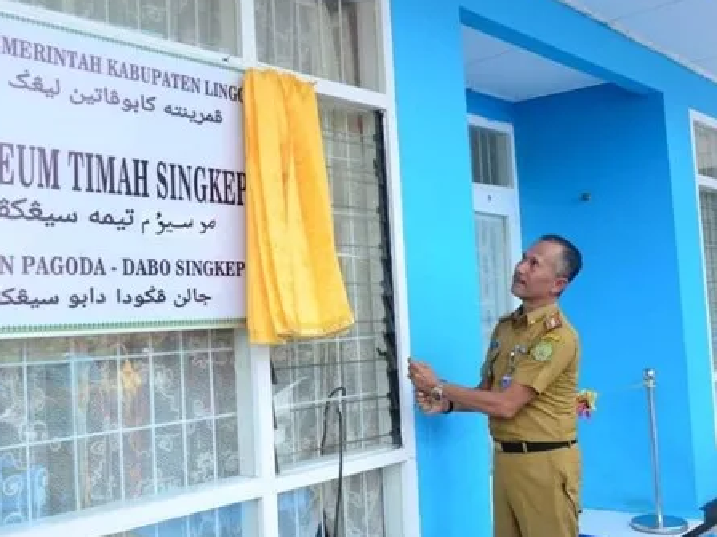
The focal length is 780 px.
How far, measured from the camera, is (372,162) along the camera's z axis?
2626 mm

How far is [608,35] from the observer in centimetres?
400

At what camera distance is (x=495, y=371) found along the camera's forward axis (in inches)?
103

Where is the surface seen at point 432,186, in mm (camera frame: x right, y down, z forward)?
(259, -289, 2769)

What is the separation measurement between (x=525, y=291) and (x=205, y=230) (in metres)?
1.08

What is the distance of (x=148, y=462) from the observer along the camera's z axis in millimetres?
1963

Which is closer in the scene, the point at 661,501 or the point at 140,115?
the point at 140,115

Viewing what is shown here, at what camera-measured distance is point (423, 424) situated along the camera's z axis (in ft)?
8.69

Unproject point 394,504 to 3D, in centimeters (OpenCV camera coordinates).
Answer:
(12, 77, 258)

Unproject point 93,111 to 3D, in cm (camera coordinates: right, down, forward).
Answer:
(-63, -37, 182)

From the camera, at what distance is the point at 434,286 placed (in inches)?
108

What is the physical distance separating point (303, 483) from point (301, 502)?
3.7 inches

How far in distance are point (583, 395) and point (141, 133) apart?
1.95m

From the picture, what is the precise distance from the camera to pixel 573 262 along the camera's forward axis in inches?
101

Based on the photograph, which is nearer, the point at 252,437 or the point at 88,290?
the point at 88,290

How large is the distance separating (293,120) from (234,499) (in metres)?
1.05

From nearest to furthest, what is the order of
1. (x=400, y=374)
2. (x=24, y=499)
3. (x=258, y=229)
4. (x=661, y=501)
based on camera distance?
(x=24, y=499) → (x=258, y=229) → (x=400, y=374) → (x=661, y=501)

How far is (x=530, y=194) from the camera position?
508 cm

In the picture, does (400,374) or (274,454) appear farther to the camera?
(400,374)

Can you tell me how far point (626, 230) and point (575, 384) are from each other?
2359 millimetres

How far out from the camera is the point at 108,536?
184cm

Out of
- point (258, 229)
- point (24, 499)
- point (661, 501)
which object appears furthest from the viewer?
point (661, 501)

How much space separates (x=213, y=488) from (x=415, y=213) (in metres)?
1.14
